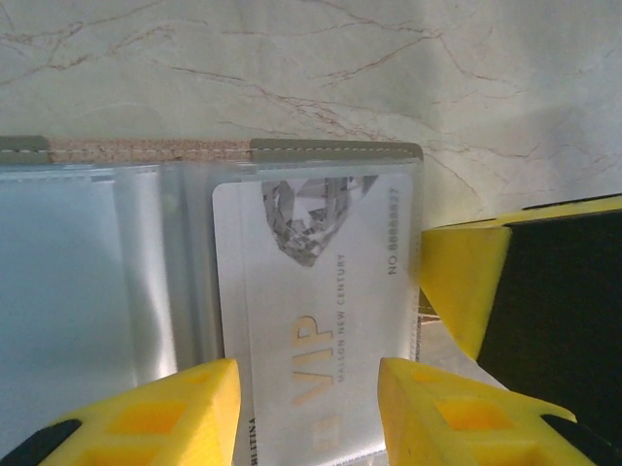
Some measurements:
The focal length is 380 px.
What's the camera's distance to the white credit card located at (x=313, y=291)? 4.0 in
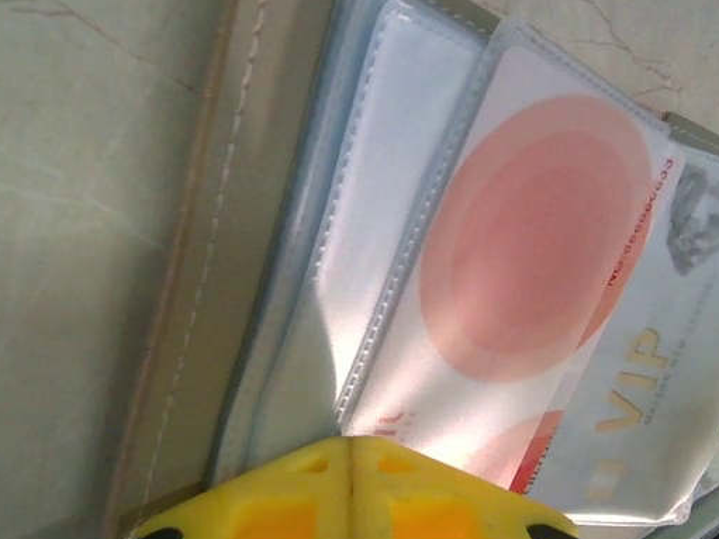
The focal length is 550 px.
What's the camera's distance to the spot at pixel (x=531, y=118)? 3.4 in
